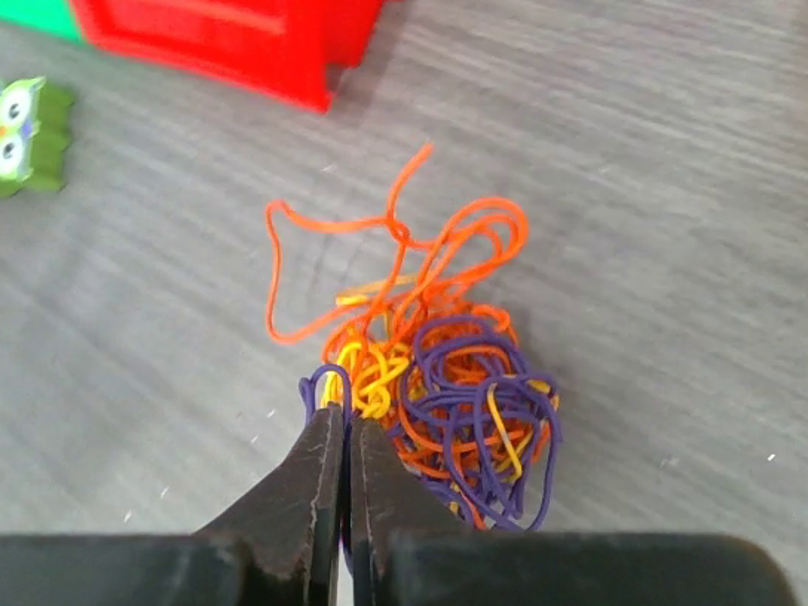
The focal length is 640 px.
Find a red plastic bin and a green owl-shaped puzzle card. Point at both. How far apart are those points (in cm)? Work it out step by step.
Red plastic bin: pixel (260, 40), depth ≈ 21.1 cm
Green owl-shaped puzzle card: pixel (6, 143), depth ≈ 29.8 cm
Difference in the image plane ≈ 13.3 cm
Depth difference = 29.8 − 21.1 = 8.7 cm
Straight-line distance = √(difference in the image plane² + depth difference²) = √(13.3² + 8.7²) = 15.9 cm
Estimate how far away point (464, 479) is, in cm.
18.6
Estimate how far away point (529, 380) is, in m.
0.19
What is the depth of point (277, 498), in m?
0.09
